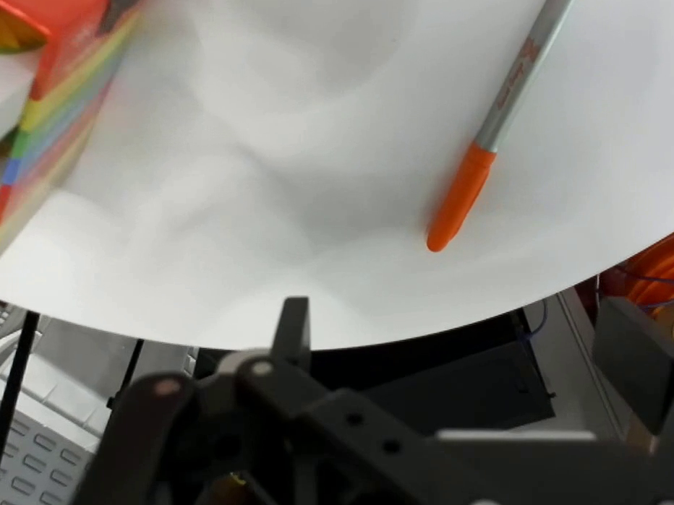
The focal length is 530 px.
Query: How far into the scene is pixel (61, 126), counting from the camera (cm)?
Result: I'd say 17.9 centimeters.
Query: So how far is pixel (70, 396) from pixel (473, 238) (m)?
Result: They're about 0.988 meters apart.
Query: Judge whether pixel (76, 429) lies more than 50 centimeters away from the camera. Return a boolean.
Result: True
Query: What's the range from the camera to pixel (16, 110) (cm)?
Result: 13.3 centimeters.
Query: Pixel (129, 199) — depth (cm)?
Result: About 27.7 centimeters.
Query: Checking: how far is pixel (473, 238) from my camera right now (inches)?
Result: Looks like 11.4 inches.
